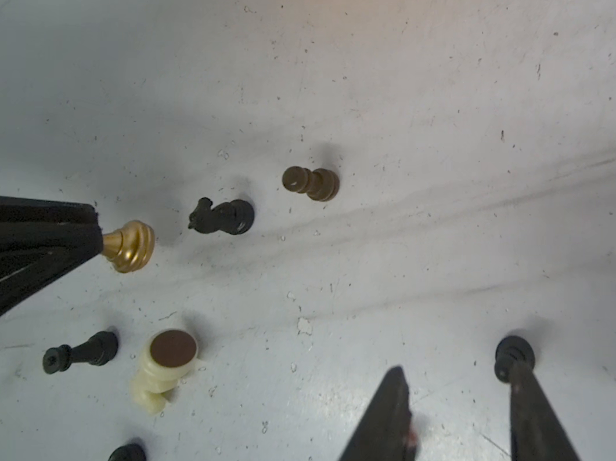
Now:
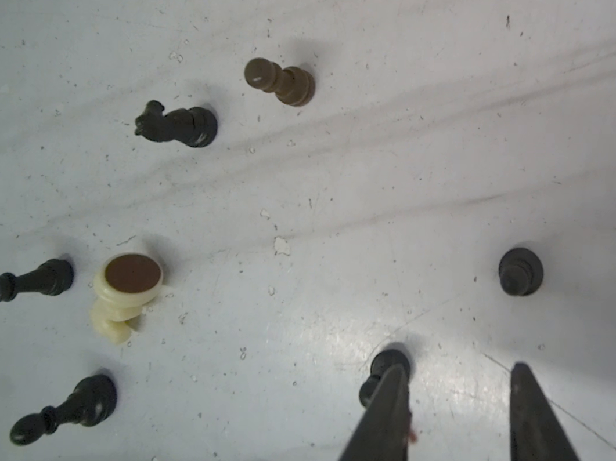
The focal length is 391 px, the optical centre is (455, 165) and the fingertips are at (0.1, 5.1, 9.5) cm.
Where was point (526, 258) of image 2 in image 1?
[519, 347]
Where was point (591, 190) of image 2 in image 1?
[576, 284]
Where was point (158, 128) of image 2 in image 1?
[206, 221]
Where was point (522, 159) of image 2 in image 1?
[515, 254]
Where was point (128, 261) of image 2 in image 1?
[170, 337]
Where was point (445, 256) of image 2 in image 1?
[448, 340]
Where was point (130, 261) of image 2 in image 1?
[172, 337]
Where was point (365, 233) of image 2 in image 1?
[378, 316]
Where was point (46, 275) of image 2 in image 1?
[95, 346]
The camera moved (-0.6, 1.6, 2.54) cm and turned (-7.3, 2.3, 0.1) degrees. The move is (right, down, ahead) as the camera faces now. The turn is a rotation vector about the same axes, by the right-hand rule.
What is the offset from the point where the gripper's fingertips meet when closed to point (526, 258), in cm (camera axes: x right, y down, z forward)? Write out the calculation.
Match in image 1: (519, 347)
Lens distortion: small, but non-square pixels can throw off triangulation
Estimated depth ≈ 13.7 cm
Right of the camera ≈ 2.5 cm
Down from the camera ≈ 3.0 cm
From the fingertips = (right, down, depth) − fingertips = (2.5, 3.0, 13.7) − (0.1, 5.1, 9.5) = (2.4, -2.1, 4.2) cm
Between the fingers? no
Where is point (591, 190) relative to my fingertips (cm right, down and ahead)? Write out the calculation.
Match in image 1: (576, 284)
Lens distortion: small, but non-square pixels can throw off triangulation
Estimated depth ≈ 13.7 cm
Right of the camera = (x − centre x) × depth ÷ focal length = (591 − 455) × 13.7 ÷ 391 = 4.8 cm
Down from the camera = (y − centre y) × depth ÷ focal length = (190 − 165) × 13.7 ÷ 391 = 0.9 cm
From the fingertips = (right, down, depth) − fingertips = (4.8, 0.9, 13.7) − (0.1, 5.1, 9.5) = (4.7, -4.2, 4.2) cm
Between the fingers? no
